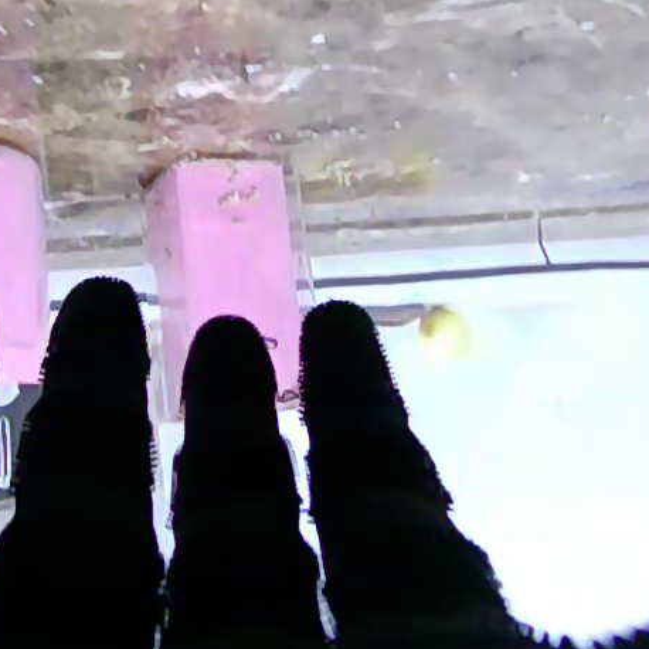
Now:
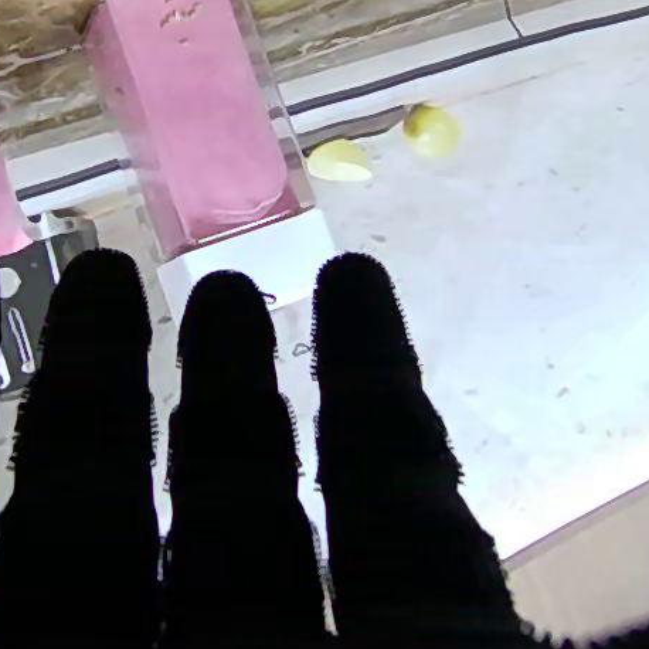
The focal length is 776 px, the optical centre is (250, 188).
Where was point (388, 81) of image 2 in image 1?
[413, 276]
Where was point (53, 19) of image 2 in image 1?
[123, 172]
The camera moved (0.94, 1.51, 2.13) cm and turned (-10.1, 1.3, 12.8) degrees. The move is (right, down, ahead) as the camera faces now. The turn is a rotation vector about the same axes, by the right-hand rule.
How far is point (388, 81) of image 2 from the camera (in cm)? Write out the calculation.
In image 1: (413, 276)
Lens distortion: small
Corrected for the turn = (413, 276) rotated by (10.1, -1.3, -12.8) degrees = (395, 104)
Shift in y = 104 - 81 = 23 px
Pixels from centre = 104 - 188 = -84 px
Depth = (focal length · move down - pixels from centre · move ahead) / shift = (776 · 1.51 - (-84) · 2.13) / 23 = (1171.76 - (-178.92)) / 23 = 1350.68 / 23 = 58.7 cm
